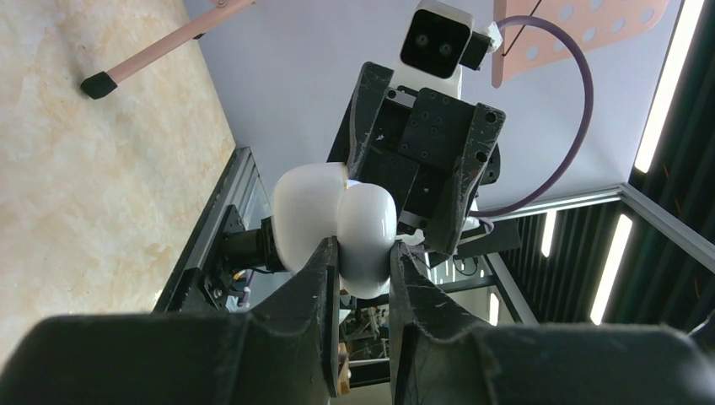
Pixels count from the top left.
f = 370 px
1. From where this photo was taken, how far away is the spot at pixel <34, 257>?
about 26.6 cm
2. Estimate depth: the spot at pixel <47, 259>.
about 27.6 cm
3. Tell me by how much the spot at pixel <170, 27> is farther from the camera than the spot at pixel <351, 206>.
about 41.7 cm
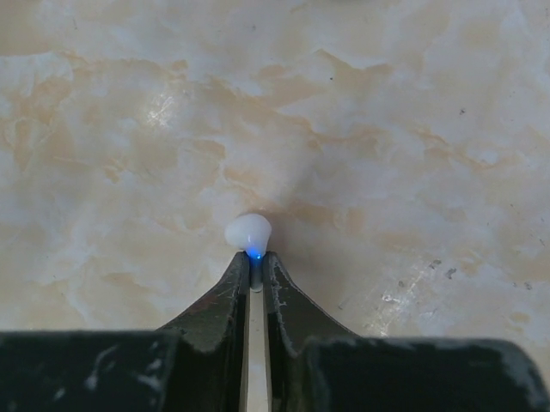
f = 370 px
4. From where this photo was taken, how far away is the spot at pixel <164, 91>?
about 15.3 cm
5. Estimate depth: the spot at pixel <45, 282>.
about 16.6 cm
